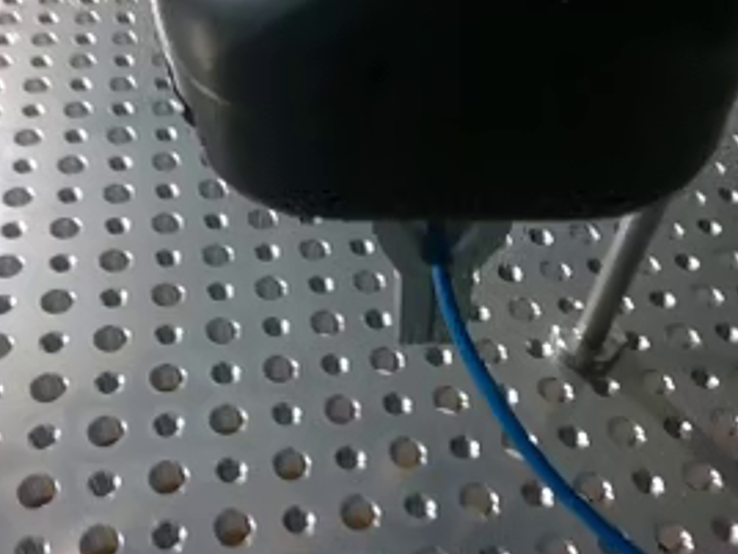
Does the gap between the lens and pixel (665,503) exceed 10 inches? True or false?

False

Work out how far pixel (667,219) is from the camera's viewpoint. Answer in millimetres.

270 millimetres

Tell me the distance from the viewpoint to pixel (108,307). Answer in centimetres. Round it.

23 centimetres

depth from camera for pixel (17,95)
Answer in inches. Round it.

11 inches

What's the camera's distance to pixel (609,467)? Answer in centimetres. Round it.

21 centimetres

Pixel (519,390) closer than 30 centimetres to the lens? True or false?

True

